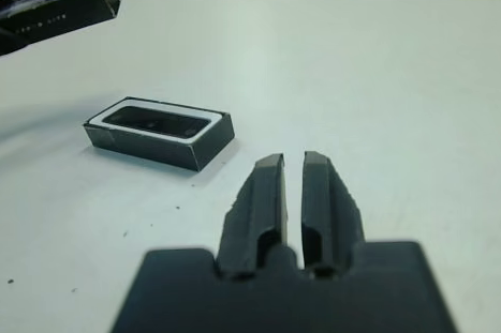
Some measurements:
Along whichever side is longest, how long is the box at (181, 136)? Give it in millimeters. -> Around 109 millimeters, longest side.
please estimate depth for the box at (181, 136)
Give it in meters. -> Looks like 0.222 meters.
